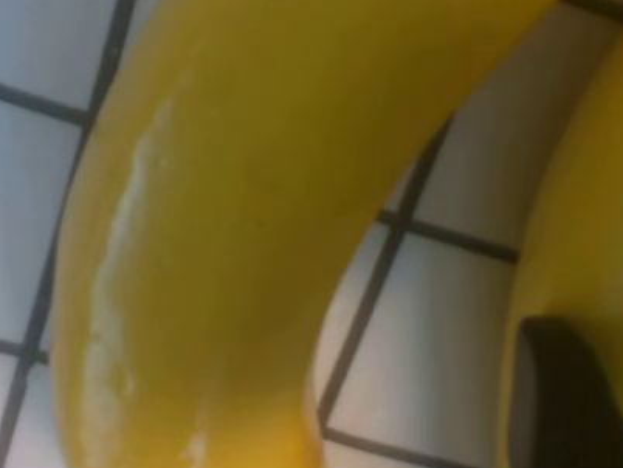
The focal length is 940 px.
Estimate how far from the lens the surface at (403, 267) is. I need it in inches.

6.0 in

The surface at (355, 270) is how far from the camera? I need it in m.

0.153 m

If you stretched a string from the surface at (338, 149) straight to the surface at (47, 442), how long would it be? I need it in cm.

8.9 cm

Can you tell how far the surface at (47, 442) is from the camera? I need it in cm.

16.3 cm

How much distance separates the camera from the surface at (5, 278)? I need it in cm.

15.1 cm

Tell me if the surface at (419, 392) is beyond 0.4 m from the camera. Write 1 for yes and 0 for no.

0

